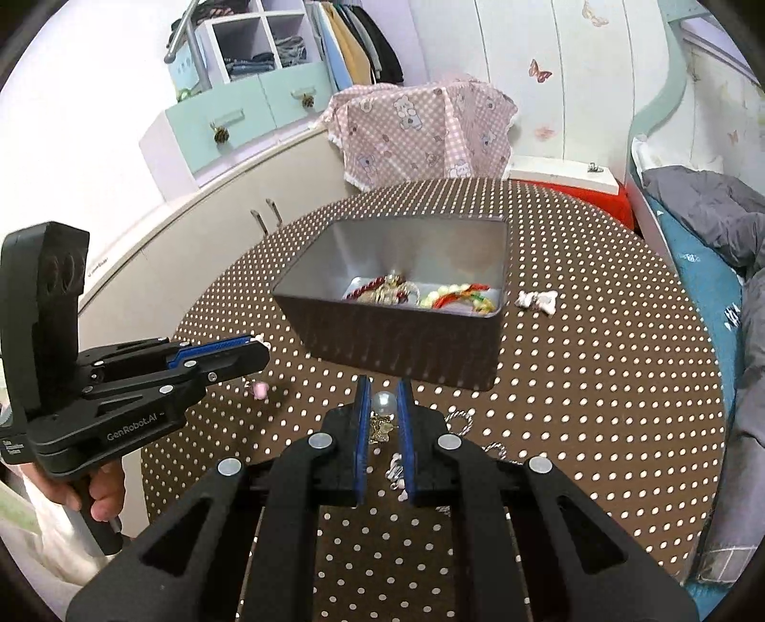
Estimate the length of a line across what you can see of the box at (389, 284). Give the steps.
Physical span ≈ 11.4 cm
Opposite edges: (380, 372), (397, 216)
Span in pixels = √((397 − 380)² + (372 − 216)²) = 157 px
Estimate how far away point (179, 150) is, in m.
0.61
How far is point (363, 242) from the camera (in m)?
0.24
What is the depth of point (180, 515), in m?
0.04
